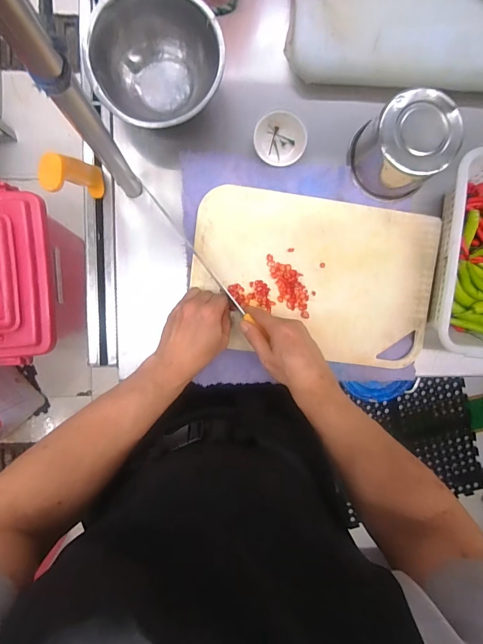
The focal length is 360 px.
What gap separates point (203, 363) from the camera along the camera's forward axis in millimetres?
442

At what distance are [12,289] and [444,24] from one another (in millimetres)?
971

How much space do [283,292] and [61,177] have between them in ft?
1.019

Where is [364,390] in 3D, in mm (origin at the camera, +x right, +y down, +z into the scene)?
(387, 215, 1131)

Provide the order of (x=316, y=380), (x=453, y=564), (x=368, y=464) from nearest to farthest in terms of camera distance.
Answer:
1. (x=453, y=564)
2. (x=368, y=464)
3. (x=316, y=380)

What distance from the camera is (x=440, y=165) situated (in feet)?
1.439

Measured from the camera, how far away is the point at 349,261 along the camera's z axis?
1.710 feet

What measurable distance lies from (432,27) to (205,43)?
300 millimetres

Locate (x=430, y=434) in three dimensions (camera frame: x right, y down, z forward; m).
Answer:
(0.747, 0.446, 1.423)

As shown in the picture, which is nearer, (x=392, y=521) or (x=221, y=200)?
(x=392, y=521)

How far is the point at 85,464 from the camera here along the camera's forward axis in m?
0.343

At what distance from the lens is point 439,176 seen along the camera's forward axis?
519 millimetres

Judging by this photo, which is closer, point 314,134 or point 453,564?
point 453,564

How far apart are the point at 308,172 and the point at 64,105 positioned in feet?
1.090

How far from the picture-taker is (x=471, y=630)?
22.1 centimetres

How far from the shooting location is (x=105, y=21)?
439mm

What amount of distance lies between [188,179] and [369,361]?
14.77 inches

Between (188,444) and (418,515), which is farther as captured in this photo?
(188,444)

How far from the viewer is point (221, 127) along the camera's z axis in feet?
1.689

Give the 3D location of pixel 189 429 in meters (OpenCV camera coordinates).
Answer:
(-0.058, 0.120, 0.400)

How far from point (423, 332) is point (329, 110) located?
0.348 m

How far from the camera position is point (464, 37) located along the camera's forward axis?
477 mm

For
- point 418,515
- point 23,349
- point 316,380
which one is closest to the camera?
point 418,515
